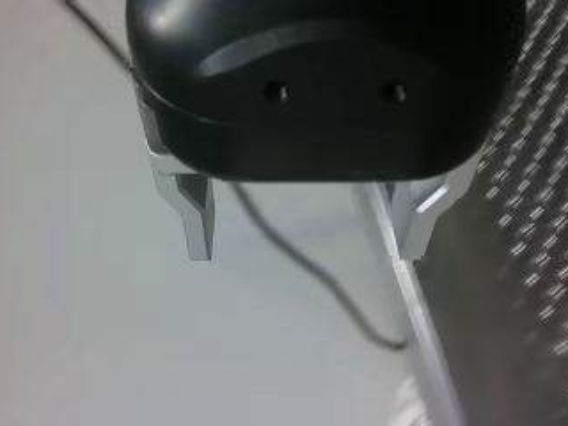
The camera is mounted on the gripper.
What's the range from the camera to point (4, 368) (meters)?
0.336 meters.
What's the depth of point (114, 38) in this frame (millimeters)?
476 millimeters.
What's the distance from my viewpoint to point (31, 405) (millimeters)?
323 millimeters.
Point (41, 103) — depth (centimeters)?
44.3 centimeters.
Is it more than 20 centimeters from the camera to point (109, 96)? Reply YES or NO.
YES.
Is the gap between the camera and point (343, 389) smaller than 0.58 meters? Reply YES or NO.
YES.
